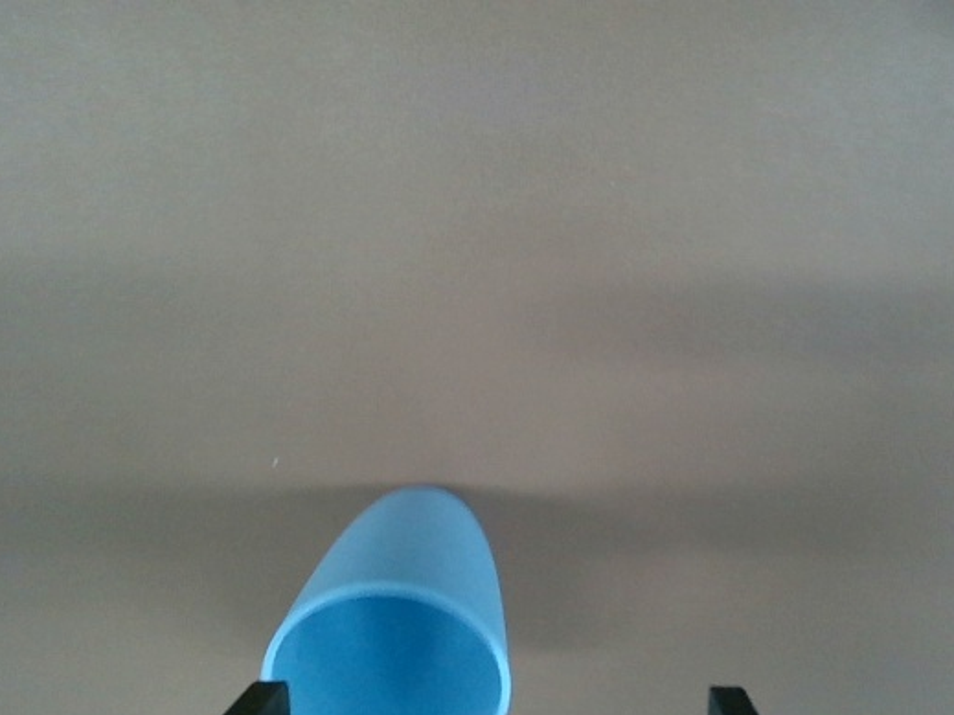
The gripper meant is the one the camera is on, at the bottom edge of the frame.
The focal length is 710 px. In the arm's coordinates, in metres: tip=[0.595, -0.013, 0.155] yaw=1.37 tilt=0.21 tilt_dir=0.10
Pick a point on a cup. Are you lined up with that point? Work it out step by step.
Cup: pixel (386, 651)
Spot straight below the gripper: (501, 467)
Gap right in the image ≈ -0.049 m
Gap up in the image ≈ -0.064 m
Image right, in the arm's axes = (cos(yaw), sin(yaw)) = (cos(1.37), sin(1.37)) = (0.199, 0.980)
Image up, in the arm's axes = (-sin(yaw), cos(yaw)) = (-0.980, 0.199)
Move = gap right × image right + gap up × image up = -0.049 × (0.199, 0.980) + (-0.064) × (-0.980, 0.199) = (0.053, -0.061) m
Goal = tip + move = (0.595, -0.013) + (0.053, -0.061) = (0.648, -0.074) m
Distance to move = √(0.053² + (-0.061)²) = 0.081 m
Lined up (within 0.02 m)? 0.081 ≥ 0.02, so no
